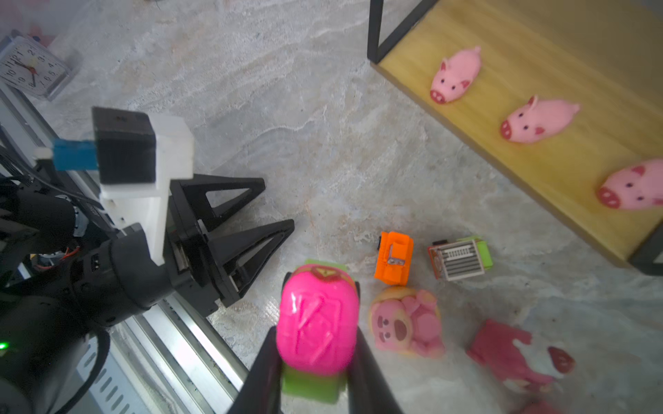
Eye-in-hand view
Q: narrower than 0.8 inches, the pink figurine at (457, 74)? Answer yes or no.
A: No
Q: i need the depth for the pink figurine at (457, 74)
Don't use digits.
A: Eight inches
